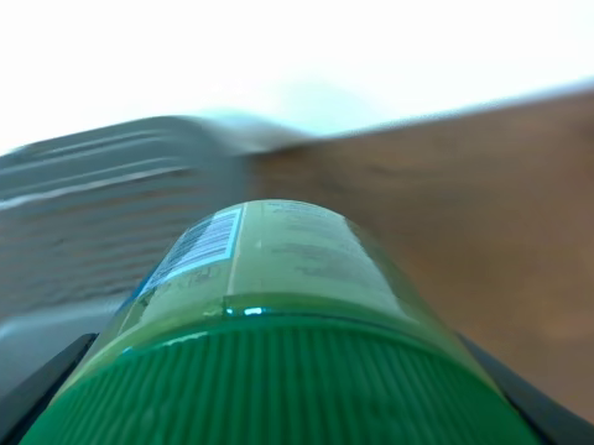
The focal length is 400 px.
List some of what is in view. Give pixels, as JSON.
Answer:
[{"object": "green-capped bottle", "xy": [270, 308]}]

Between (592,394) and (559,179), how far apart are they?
0.277m

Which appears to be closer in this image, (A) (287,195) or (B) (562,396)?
(B) (562,396)

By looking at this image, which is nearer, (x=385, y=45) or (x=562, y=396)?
(x=562, y=396)

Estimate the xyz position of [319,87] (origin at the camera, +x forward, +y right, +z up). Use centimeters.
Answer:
(54.7, 3.0, 18.4)

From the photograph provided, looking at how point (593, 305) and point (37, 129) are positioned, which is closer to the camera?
point (593, 305)

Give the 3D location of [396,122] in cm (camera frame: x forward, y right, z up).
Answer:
(63.7, 15.5, 15.6)

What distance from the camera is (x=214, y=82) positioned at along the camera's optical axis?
510 mm

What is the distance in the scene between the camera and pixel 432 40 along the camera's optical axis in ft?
1.693

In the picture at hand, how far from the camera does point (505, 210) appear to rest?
0.548m

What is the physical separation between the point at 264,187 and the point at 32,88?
1.062 ft

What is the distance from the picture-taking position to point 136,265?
48.1 cm

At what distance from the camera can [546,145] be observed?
594 millimetres

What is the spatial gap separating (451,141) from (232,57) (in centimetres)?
34.5

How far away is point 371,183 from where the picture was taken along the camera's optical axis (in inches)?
23.21

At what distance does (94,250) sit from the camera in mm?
464

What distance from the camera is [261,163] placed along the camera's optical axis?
0.629m

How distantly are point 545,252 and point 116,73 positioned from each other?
57.2 cm
